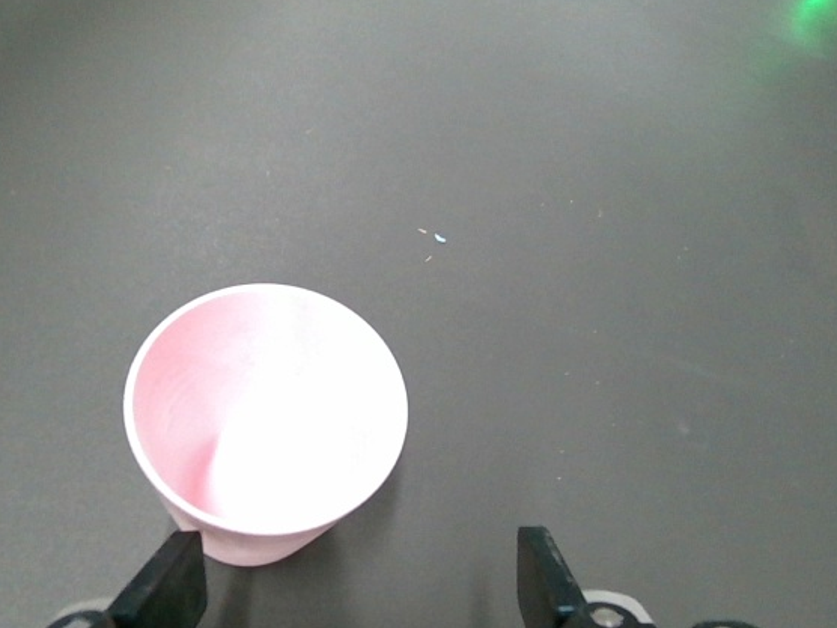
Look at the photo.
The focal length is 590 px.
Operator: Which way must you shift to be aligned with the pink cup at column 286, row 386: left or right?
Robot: left
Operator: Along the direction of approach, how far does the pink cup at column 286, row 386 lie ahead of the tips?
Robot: 5.2 centimetres
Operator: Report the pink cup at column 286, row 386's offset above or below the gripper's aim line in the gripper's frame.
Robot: 4.5 centimetres up
